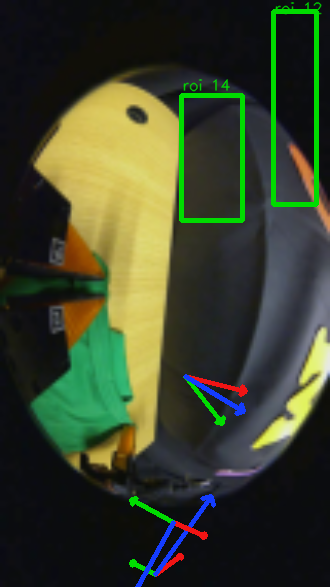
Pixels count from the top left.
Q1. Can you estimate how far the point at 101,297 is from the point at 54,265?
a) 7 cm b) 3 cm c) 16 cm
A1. a

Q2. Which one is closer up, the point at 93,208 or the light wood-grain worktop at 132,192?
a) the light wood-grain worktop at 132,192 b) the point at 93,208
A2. b

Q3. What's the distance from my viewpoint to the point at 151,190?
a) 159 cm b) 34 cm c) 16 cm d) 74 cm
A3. c

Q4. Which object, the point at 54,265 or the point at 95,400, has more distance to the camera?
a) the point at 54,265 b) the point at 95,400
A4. b

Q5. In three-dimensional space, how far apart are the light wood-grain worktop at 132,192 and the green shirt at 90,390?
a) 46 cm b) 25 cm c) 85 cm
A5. b

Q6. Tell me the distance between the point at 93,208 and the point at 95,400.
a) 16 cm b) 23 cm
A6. b

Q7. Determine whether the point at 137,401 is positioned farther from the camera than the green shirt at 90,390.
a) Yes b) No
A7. a

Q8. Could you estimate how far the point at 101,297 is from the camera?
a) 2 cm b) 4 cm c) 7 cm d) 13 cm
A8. d

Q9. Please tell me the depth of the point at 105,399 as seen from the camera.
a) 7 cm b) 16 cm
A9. b

